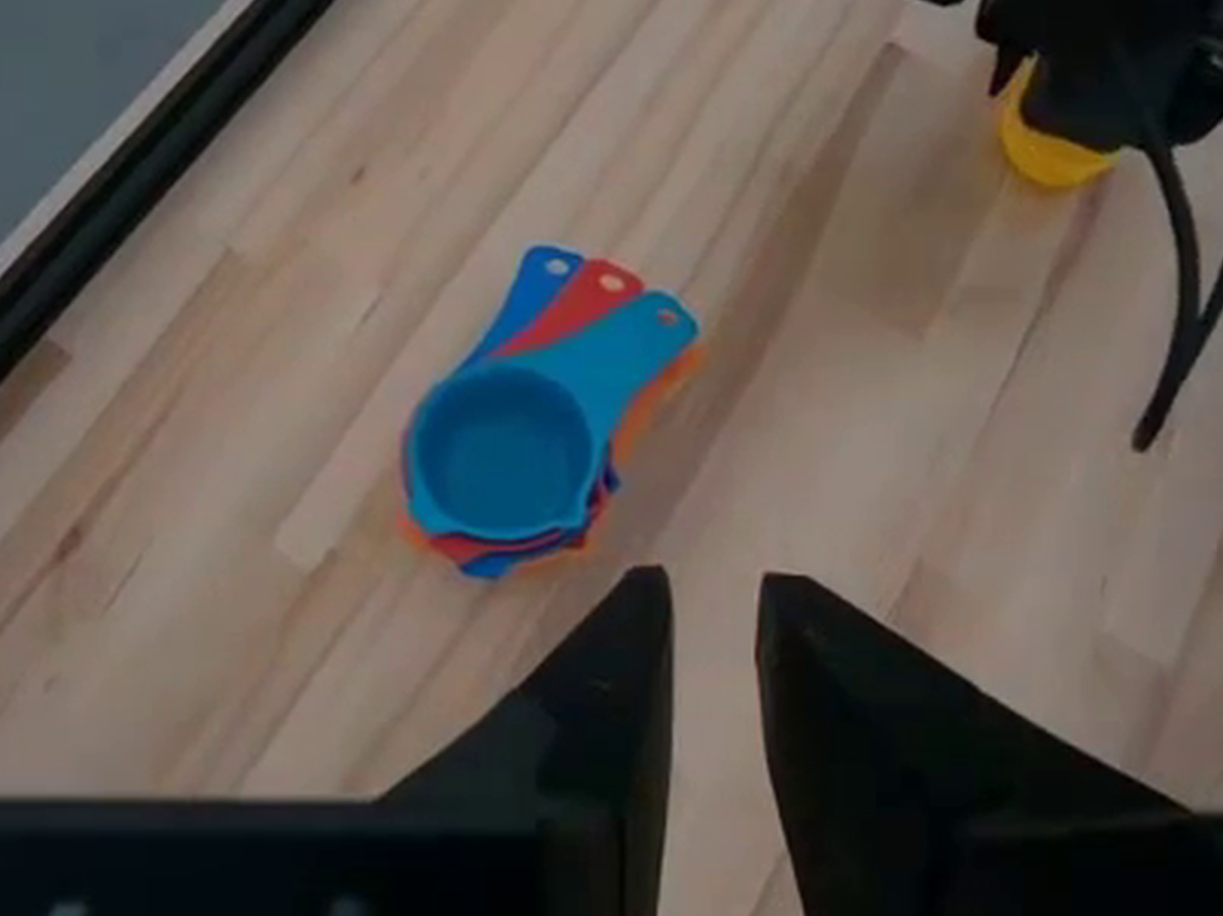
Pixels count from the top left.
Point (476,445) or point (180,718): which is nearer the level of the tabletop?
point (180,718)
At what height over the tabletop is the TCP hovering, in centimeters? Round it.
32
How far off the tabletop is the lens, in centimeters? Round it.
43
